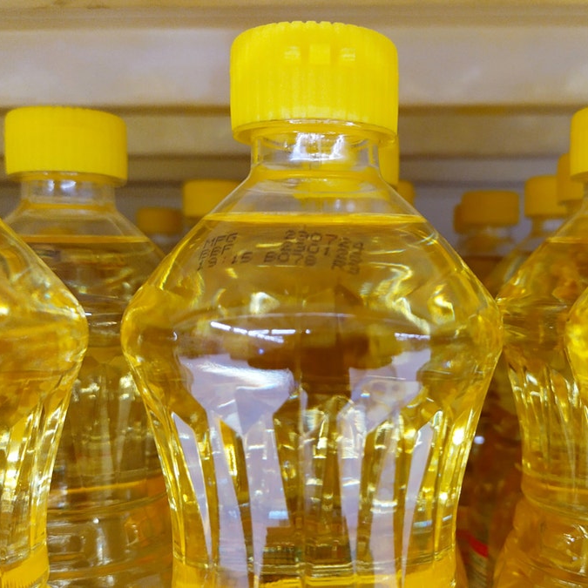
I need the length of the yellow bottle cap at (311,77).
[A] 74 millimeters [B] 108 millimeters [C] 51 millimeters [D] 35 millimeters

[D] 35 millimeters

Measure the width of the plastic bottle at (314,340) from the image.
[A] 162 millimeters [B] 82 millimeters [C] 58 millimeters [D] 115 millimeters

[B] 82 millimeters

